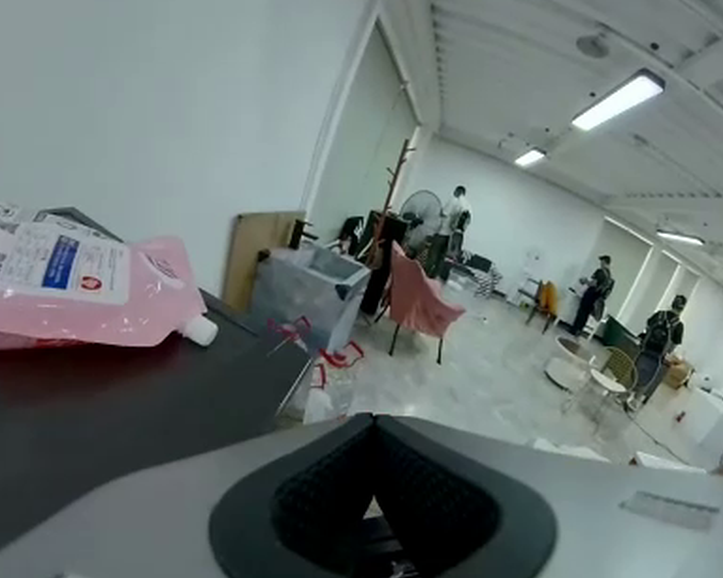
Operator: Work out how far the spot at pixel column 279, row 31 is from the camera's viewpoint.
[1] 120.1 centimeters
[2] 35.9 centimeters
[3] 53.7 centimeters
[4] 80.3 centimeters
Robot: [4]
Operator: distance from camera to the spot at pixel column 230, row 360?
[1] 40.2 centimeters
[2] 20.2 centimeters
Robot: [2]
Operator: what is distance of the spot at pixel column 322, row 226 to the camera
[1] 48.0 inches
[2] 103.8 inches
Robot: [2]
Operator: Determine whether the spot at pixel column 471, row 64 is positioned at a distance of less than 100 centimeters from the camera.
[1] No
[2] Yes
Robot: [1]
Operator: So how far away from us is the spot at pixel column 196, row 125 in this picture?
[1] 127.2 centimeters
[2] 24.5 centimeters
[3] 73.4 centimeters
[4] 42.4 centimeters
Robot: [3]
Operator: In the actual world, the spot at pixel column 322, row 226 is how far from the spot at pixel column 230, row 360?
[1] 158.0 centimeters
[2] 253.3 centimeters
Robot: [2]
